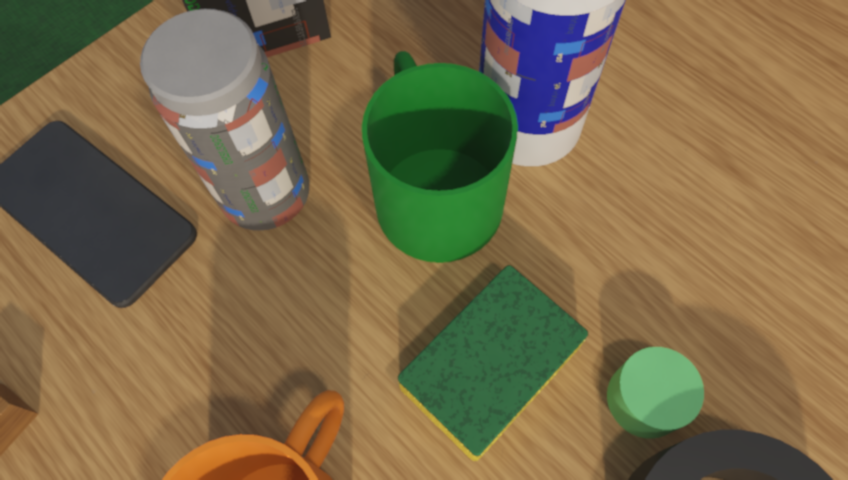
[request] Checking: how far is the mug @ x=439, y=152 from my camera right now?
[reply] 48.7 cm
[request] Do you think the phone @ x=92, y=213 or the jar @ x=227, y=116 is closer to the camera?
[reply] the jar
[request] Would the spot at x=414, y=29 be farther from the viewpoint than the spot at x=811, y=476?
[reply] yes
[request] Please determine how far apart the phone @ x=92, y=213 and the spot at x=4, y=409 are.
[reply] 13.6 cm
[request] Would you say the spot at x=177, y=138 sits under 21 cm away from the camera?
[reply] no
